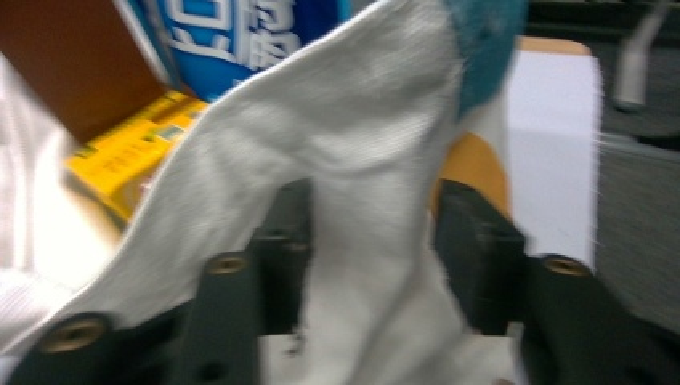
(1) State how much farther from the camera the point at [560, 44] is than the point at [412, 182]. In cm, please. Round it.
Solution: roughly 30 centimetres
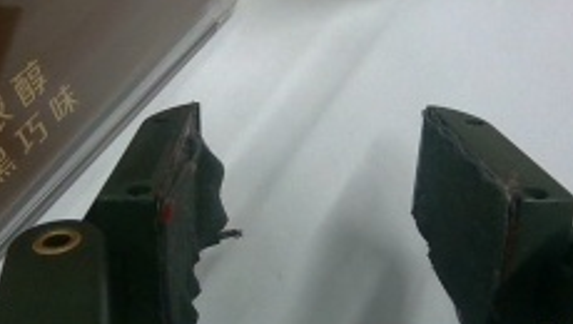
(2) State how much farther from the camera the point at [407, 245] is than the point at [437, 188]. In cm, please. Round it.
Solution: roughly 3 centimetres
